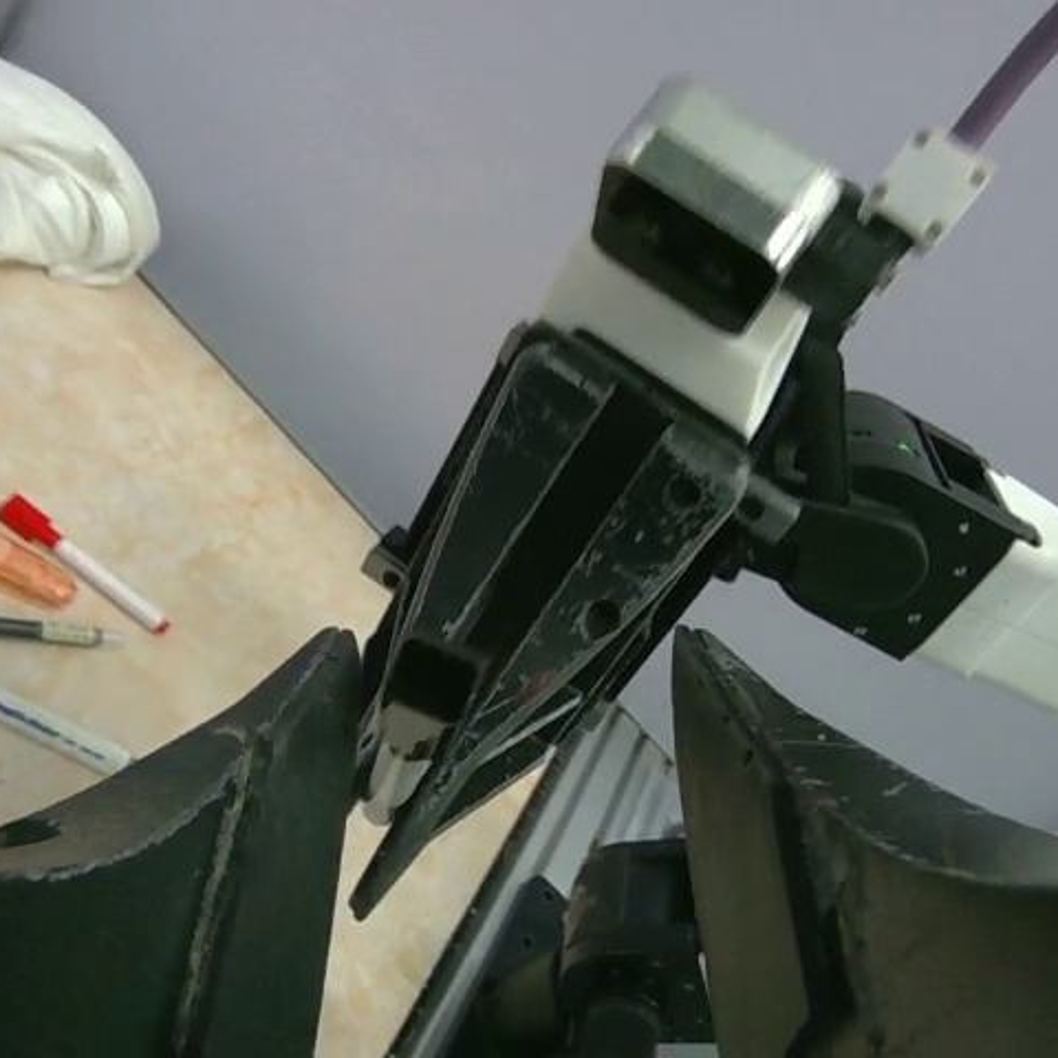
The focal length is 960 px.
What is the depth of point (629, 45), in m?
0.611
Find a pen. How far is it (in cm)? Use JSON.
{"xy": [23, 516], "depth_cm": 49.0}
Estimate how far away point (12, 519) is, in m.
0.489
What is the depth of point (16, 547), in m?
0.474
